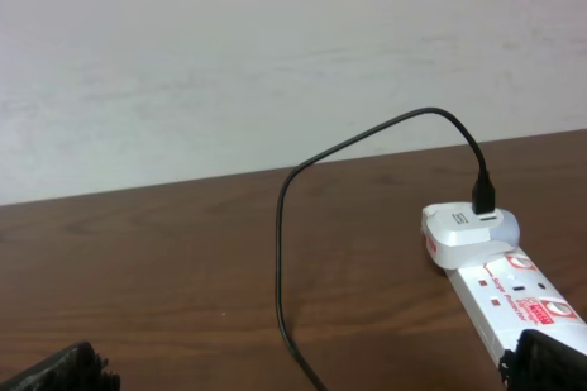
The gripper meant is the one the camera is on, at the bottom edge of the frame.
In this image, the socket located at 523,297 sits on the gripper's right.
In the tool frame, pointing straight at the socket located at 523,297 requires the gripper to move down.
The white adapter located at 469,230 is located 0.265 metres from the end effector's fingertips.
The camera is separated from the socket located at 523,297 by 0.290 metres.
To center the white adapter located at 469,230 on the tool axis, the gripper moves 0.135 metres to the right and 0.066 metres down.
